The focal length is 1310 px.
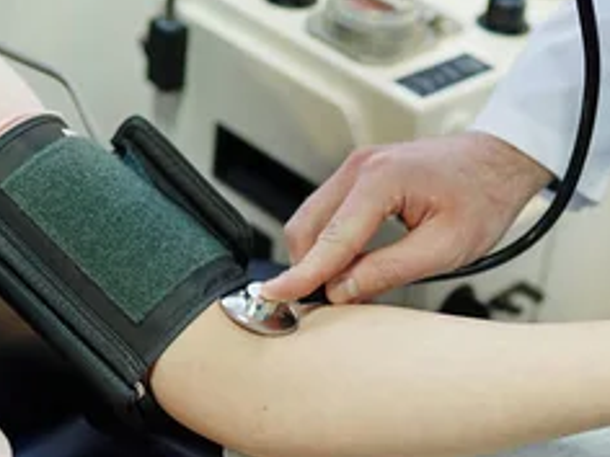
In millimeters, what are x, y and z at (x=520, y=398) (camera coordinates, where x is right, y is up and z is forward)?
(131, -104, 788)

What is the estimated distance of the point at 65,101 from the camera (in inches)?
63.1

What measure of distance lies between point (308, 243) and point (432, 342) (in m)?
0.14

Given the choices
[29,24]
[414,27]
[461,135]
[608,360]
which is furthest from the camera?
[29,24]

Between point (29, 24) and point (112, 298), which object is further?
point (29, 24)

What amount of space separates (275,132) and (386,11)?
0.52ft

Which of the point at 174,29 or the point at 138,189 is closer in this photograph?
the point at 138,189

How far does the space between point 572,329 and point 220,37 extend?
1.89 ft

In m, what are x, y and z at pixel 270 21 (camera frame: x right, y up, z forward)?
(-0.03, 0.19, 1.25)

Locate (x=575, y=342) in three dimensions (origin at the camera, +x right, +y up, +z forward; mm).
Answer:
(168, -70, 803)

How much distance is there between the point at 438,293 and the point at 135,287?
0.54m

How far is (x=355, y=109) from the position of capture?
1.18 m

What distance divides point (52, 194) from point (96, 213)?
0.03 metres

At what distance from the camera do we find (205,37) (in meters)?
1.30

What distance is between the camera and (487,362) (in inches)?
31.7

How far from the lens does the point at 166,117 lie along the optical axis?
4.66ft

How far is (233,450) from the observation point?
0.84 metres

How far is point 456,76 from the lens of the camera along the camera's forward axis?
46.6 inches

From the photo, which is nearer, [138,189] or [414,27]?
[138,189]

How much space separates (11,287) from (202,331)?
0.12 metres

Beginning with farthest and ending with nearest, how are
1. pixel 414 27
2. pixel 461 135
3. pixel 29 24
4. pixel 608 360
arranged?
1. pixel 29 24
2. pixel 414 27
3. pixel 461 135
4. pixel 608 360

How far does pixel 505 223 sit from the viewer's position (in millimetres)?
998

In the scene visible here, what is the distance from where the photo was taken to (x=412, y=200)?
936 millimetres
